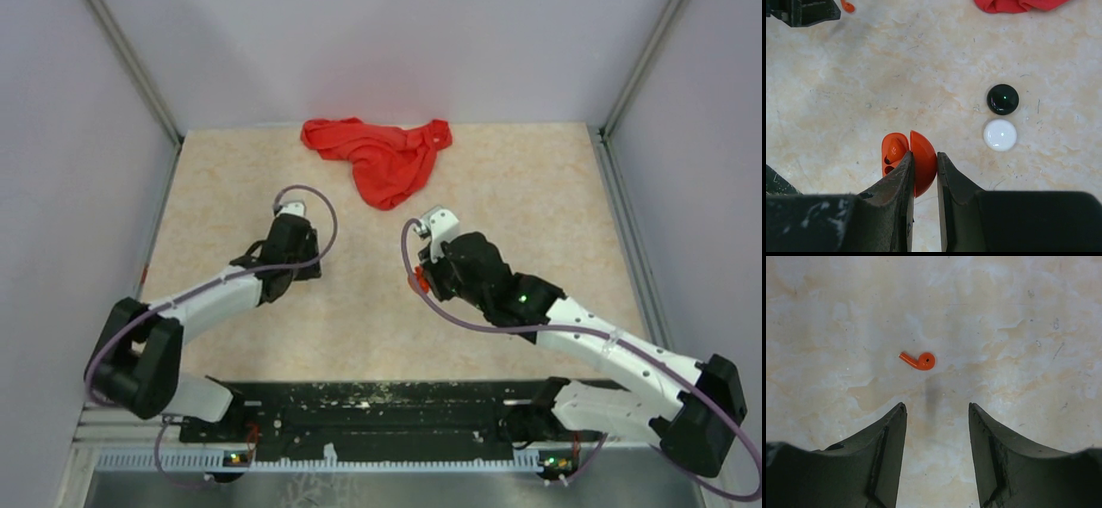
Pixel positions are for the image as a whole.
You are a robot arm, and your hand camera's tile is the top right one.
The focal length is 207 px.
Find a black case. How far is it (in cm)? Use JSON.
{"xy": [1002, 99], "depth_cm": 31.1}
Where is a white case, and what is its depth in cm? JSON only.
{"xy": [1000, 135], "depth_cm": 30.5}
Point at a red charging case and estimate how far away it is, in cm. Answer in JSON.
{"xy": [922, 147], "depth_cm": 13.8}
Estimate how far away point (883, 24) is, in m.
0.346
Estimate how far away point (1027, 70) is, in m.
0.340
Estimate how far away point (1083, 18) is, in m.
0.357
